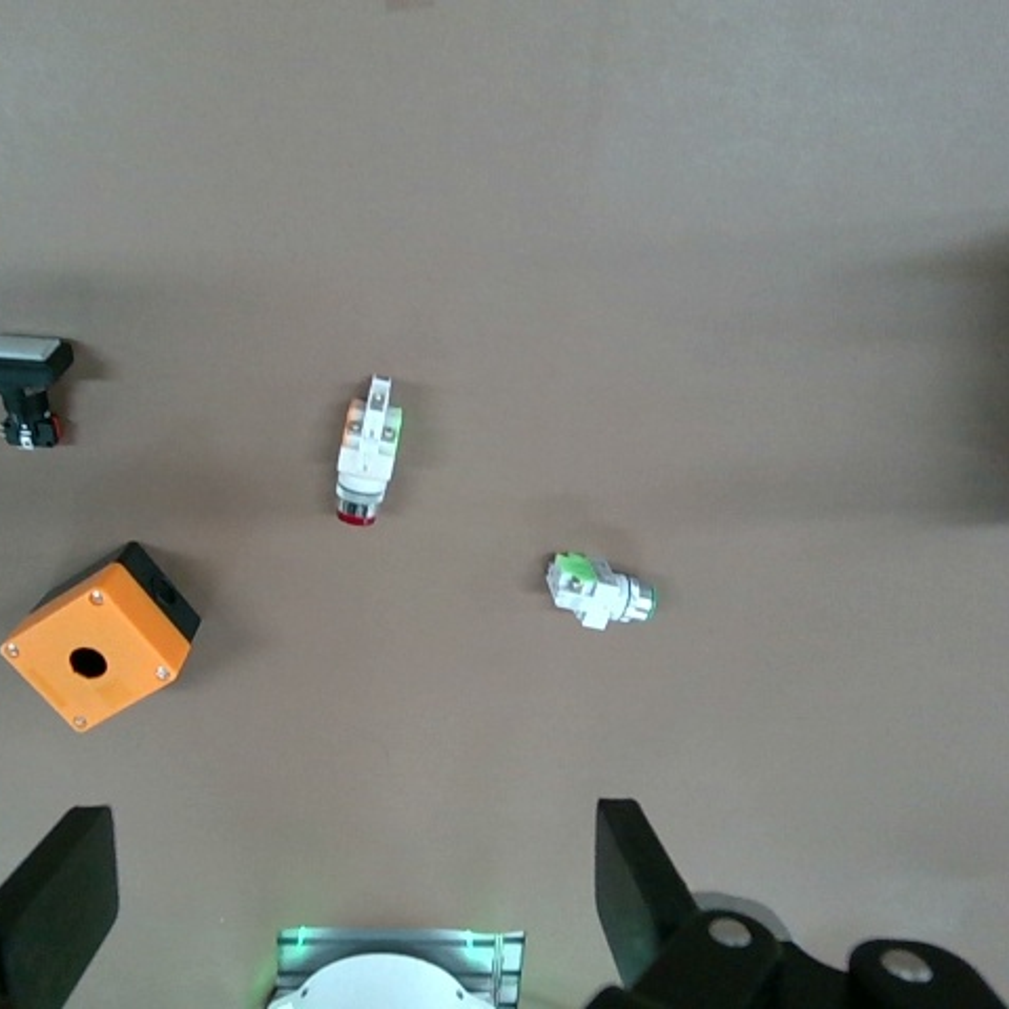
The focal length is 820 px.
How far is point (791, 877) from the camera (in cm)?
62.6
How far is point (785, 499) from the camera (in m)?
0.498
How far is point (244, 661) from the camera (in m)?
0.543
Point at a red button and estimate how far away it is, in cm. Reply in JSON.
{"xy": [366, 452], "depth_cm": 44.6}
